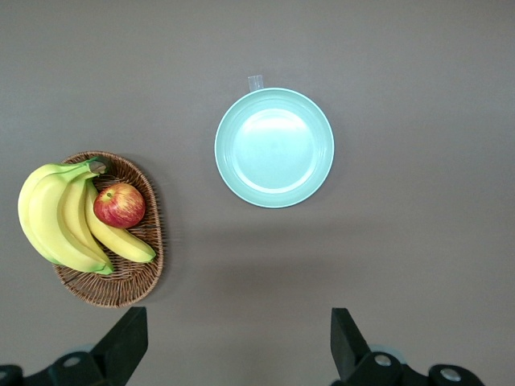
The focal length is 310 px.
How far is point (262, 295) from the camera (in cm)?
57.6
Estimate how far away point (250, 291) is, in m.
0.576
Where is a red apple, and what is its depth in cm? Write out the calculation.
Pixel: (118, 207)
Opposite edges: (103, 190), (136, 223)
Apparent span = √((136 − 103)² + (223 − 190)²) = 47 px
Real span ≈ 7.5 cm
Distance from the camera = focal length × real span ÷ apparent span = 310 × 7.5 ÷ 47 = 49.5 cm
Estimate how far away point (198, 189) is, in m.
0.556
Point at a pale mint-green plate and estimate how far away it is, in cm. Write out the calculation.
Pixel: (274, 141)
Opposite edges: (274, 88), (274, 207)
Apparent span = 207 − 88 = 119 px
Real span ≈ 19.8 cm
Distance from the camera = focal length × real span ÷ apparent span = 310 × 19.8 ÷ 119 = 51.6 cm
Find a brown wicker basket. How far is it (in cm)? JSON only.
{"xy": [117, 289], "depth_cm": 57.2}
